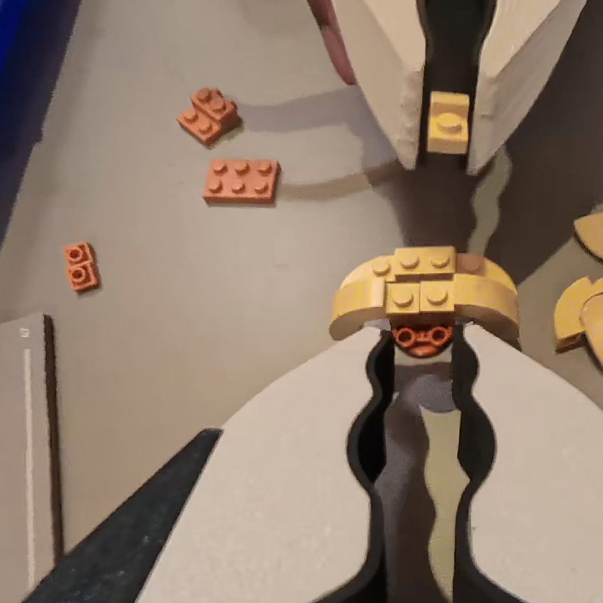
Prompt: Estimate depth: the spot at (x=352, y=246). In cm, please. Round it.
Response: 19 cm

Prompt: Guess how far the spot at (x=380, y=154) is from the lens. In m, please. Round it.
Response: 0.21 m

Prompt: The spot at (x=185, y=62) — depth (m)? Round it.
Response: 0.25 m

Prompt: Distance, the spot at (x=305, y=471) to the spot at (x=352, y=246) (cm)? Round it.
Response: 12 cm

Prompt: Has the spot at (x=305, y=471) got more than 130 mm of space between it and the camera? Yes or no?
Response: No

